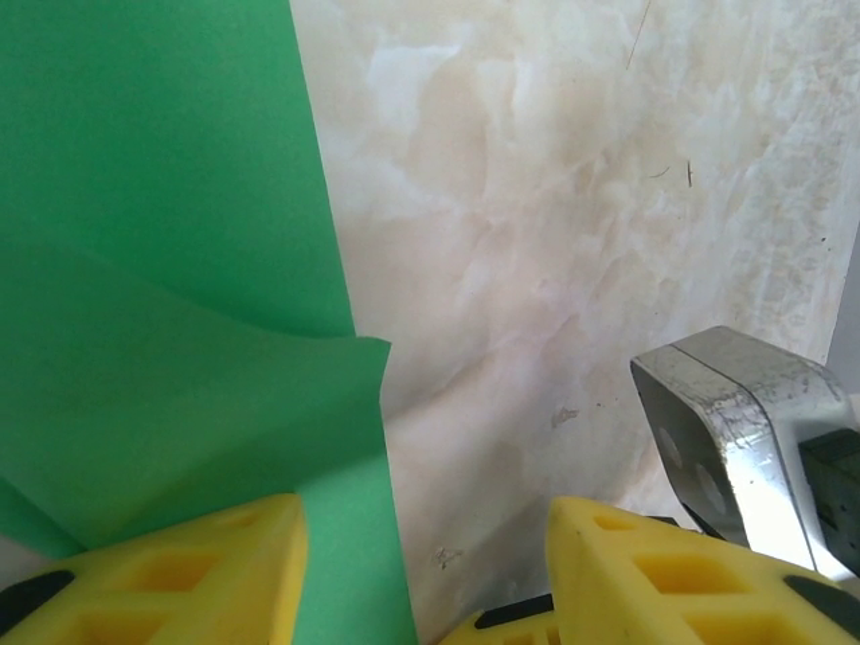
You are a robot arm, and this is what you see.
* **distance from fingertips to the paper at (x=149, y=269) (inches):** 2.4
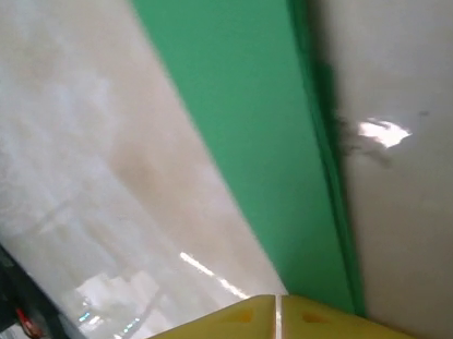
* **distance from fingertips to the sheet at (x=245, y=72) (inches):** 2.1
